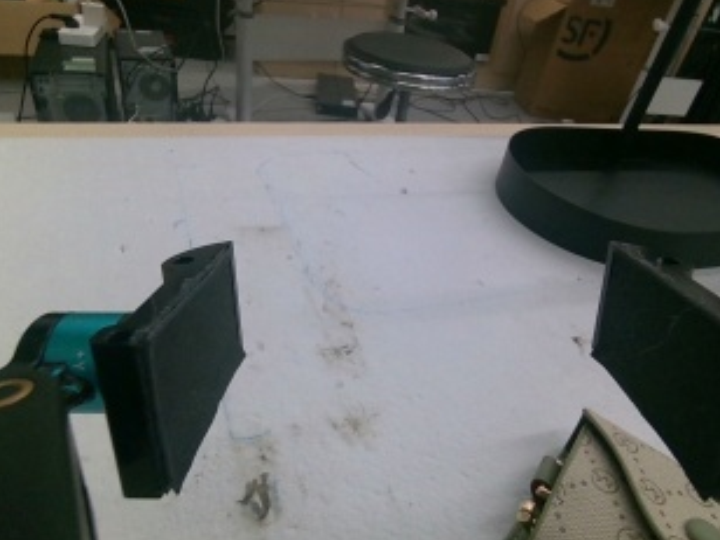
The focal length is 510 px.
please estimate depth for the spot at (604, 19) Looks like 245.4 centimetres.
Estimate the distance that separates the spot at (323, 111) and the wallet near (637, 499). 224.7 centimetres
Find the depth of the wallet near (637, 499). It's about 14.8 centimetres away.
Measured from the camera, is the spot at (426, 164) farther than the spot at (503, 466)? Yes.
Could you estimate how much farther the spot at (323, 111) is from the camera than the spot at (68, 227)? Approximately 197.2 centimetres.
